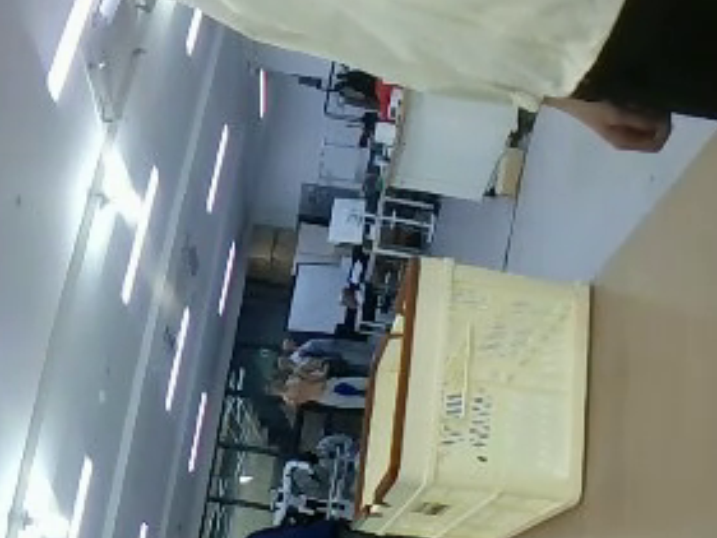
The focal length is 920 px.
<question>How much greater is the camera distance to pixel (335, 350) than to pixel (654, 416) in m? Tell me briefly.</question>
<answer>Approximately 4.31m.</answer>
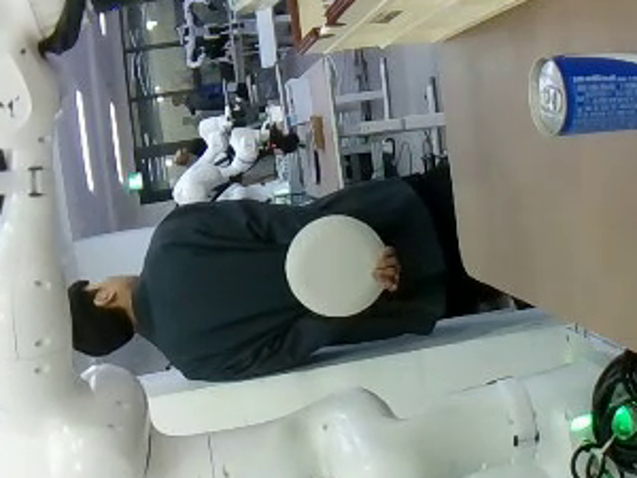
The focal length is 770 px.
<question>How much greater is the camera distance to pixel (372, 86) than to pixel (572, 311) in m? Tell me briefly.</question>
<answer>Approximately 3.59m.</answer>
